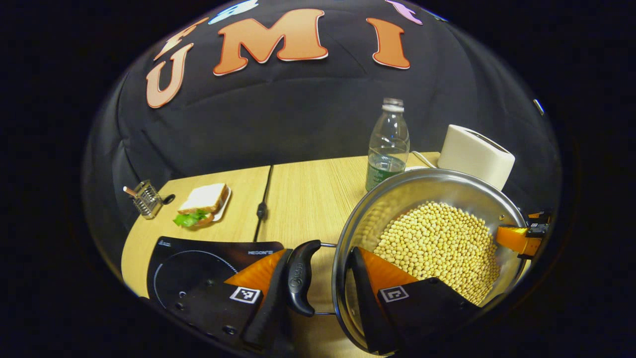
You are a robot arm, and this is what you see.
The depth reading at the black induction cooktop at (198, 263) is 13.8 centimetres.
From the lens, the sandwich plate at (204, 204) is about 25.9 centimetres away.
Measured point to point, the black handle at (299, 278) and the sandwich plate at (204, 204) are 27.2 centimetres apart.
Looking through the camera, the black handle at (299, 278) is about 9.0 centimetres away.
